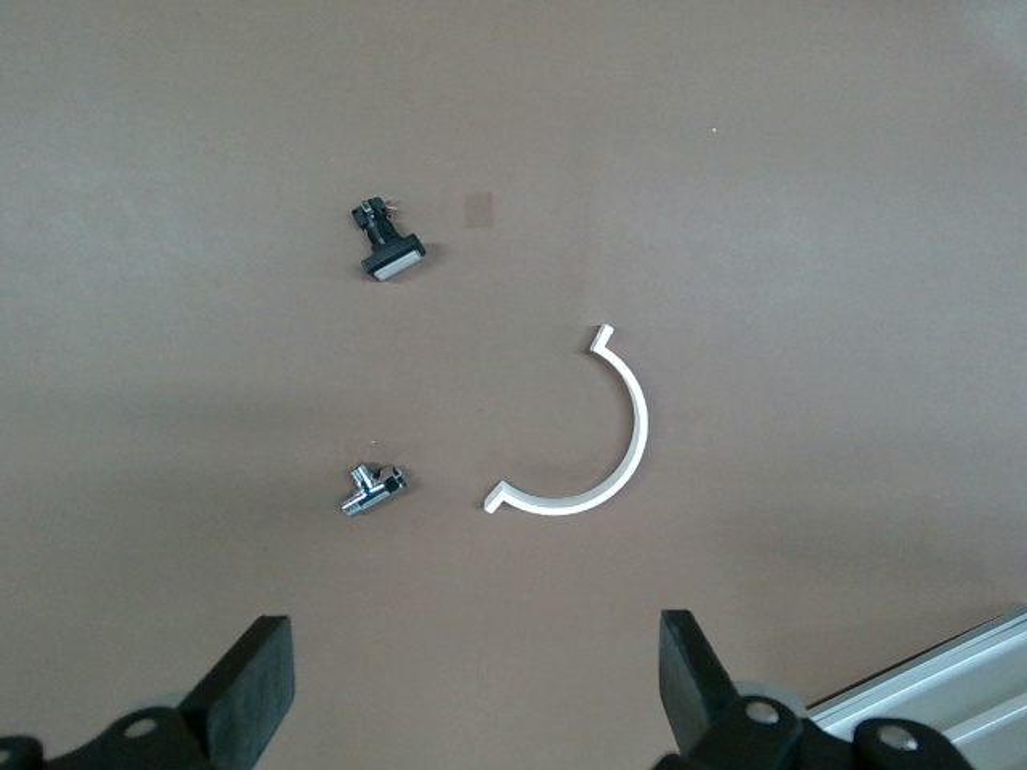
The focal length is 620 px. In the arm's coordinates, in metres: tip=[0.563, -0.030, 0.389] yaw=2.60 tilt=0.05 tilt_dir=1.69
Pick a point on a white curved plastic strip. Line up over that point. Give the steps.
White curved plastic strip: pixel (548, 506)
Where the gripper would land: (493, 405)
Error right in the picture ≈ 0.047 m
Error up in the picture ≈ -0.090 m
Picture right, in the arm's axes = (cos(yaw), sin(yaw)) = (cos(2.60), sin(2.60)) = (-0.857, 0.516)
Picture up, in the arm's axes = (-sin(yaw), cos(yaw)) = (-0.516, -0.857)
Move = error right × picture right + error up × picture up = 0.047 × (-0.857, 0.516) + (-0.090) × (-0.516, -0.857) = (0.006, 0.101) m
Target = tip + move = (0.563, -0.030) + (0.006, 0.101) = (0.569, 0.071) m
Distance to move = √(0.006² + 0.101²) = 0.101 m
Lined up to begin with (within 0.02 m)? 0.101 ≥ 0.02, so no
